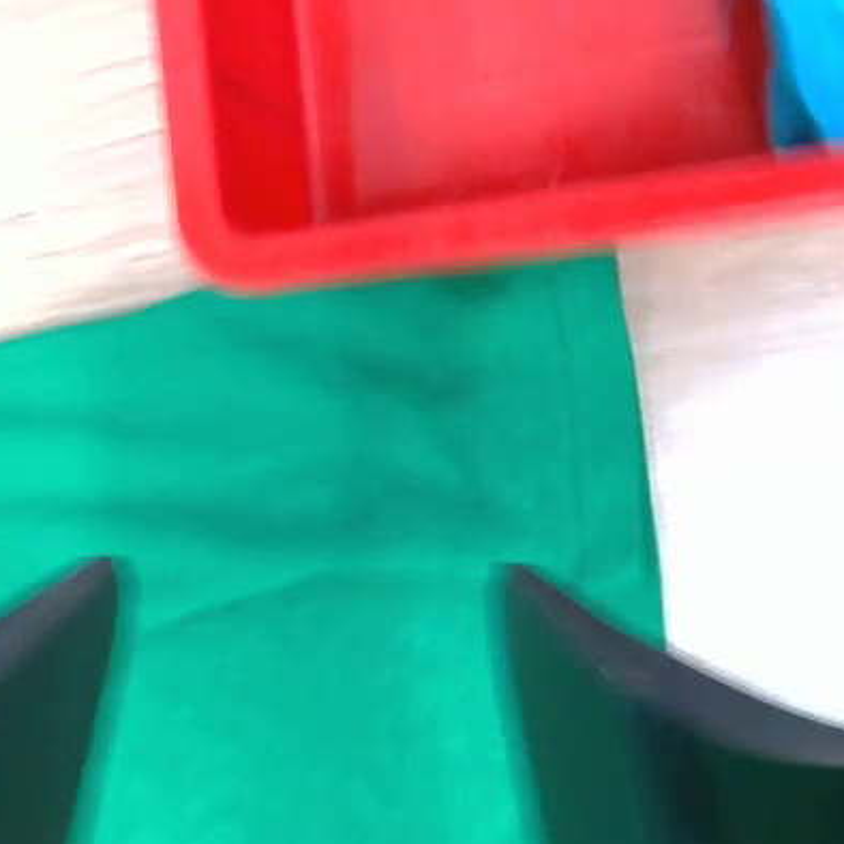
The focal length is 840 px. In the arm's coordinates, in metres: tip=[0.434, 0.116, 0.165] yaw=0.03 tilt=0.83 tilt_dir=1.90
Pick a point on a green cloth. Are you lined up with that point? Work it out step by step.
Green cloth: pixel (309, 470)
Going straight down, the gripper lands at: (441, 497)
Offset right in the picture ≈ -0.048 m
Offset up in the picture ≈ 0.008 m
Picture right, in the arm's axes = (cos(yaw), sin(yaw)) = (cos(0.03), sin(0.03)) = (1.000, 0.030)
Picture up, in the arm's axes = (-sin(yaw), cos(yaw)) = (-0.030, 1.000)
Move = offset right × picture right + offset up × picture up = -0.048 × (1.000, 0.030) + 0.008 × (-0.030, 1.000) = (-0.048, 0.007) m
New position = tip + move = (0.434, 0.116) + (-0.048, 0.007) = (0.386, 0.123) m
Distance to move = √((-0.048)² + 0.007²) = 0.049 m
Lined up (within 0.02 m)? 0.049 ≥ 0.02, so no
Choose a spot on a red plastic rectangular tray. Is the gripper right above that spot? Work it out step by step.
Red plastic rectangular tray: pixel (375, 121)
Going straight down, the gripper lands at: (441, 497)
Offset right in the picture ≈ -0.023 m
Offset up in the picture ≈ 0.127 m
Picture right, in the arm's axes = (cos(yaw), sin(yaw)) = (cos(0.03), sin(0.03)) = (1.000, 0.030)
Picture up, in the arm's axes = (-sin(yaw), cos(yaw)) = (-0.030, 1.000)
Move = offset right × picture right + offset up × picture up = -0.023 × (1.000, 0.030) + 0.127 × (-0.030, 1.000) = (-0.027, 0.126) m
New position = tip + move = (0.434, 0.116) + (-0.027, 0.126) = (0.407, 0.242) m
Distance to move = √((-0.027)² + 0.126²) = 0.129 m
Lined up (within 0.02 m)? 0.129 ≥ 0.02, so no
